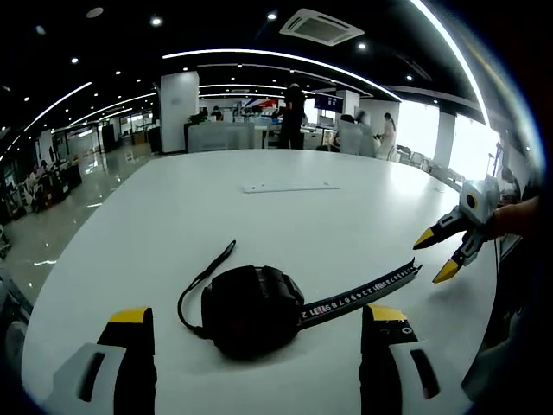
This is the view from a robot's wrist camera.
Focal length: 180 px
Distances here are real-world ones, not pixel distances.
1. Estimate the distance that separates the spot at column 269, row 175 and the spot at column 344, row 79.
Roughly 5.978 meters
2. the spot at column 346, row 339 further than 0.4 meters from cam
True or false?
False
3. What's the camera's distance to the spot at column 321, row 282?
Roughly 0.247 meters
